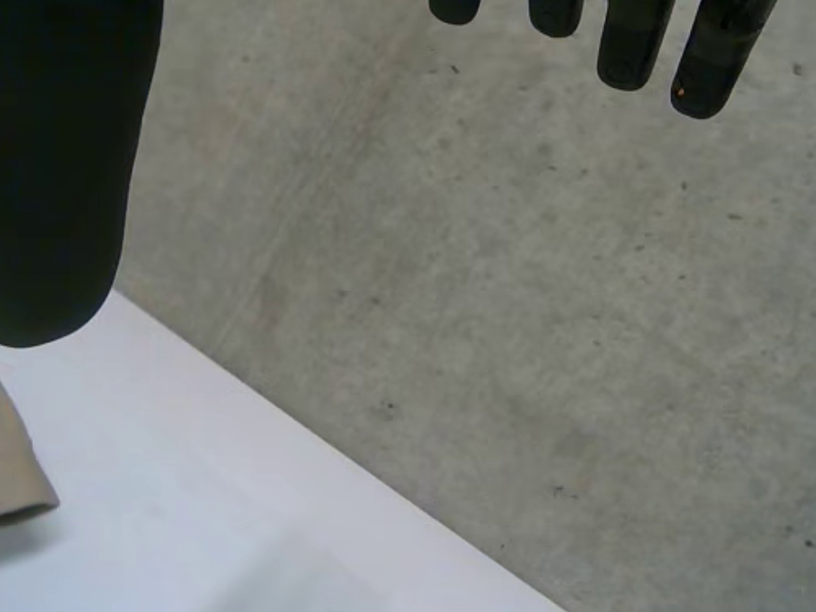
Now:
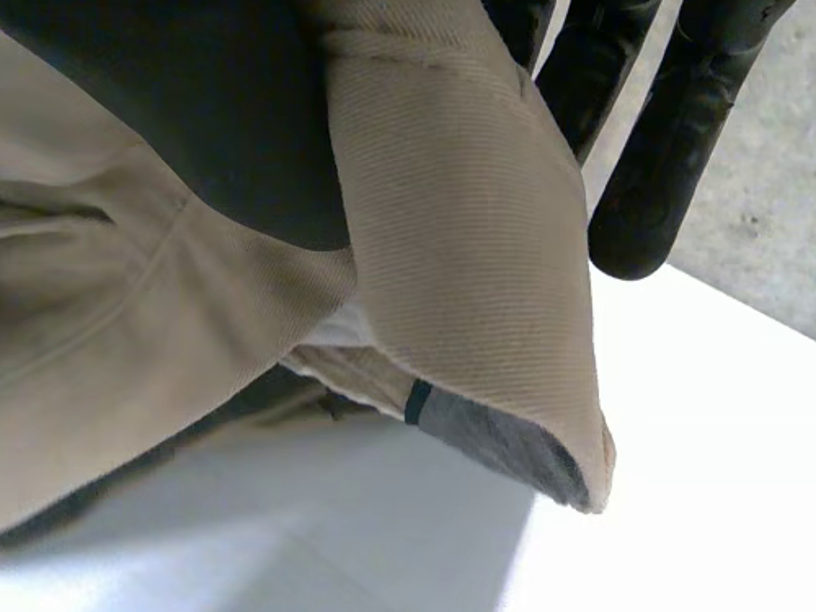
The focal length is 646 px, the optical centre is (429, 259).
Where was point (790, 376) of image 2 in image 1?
[384, 558]
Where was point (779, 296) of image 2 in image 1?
[406, 473]
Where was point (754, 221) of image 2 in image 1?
[390, 406]
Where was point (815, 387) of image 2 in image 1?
[403, 569]
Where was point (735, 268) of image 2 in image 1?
[373, 446]
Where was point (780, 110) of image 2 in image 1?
[414, 316]
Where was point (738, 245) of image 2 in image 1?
[377, 426]
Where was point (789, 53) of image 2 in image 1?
[422, 270]
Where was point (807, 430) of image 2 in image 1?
out of view
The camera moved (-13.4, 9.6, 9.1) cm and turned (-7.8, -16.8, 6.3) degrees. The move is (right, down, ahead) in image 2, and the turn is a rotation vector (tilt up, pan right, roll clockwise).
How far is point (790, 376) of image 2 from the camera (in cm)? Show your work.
Same point in image 1: (384, 558)
Lens distortion: small
Corrected for the turn = (384, 558) rotated by (7.8, 16.8, -6.3) degrees = (601, 456)
Shift in x = 601 - 790 = -189 px
Pixels from centre = 601 - 429 = 172 px
Depth = (focal length · move right - pixels from centre · move ahead) / shift = (646 · (-13.4) - 172 · 9.1) / (-189) = (-8656.4 - 1565.2) / (-189) = -10221.6 / (-189) = 54.1 cm
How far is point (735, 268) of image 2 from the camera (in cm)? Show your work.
Same point in image 1: (373, 446)
Lens distortion: small
Corrected for the turn = (373, 446) rotated by (7.8, 16.8, -6.3) degrees = (579, 351)
Shift in x = 579 - 735 = -156 px
Pixels from centre = 579 - 429 = 150 px
Depth = (focal length · move right - pixels from centre · move ahead) / shift = (646 · (-13.4) - 150 · 9.1) / (-156) = (-8656.4 - 1365) / (-156) = -10021.4 / (-156) = 64.2 cm
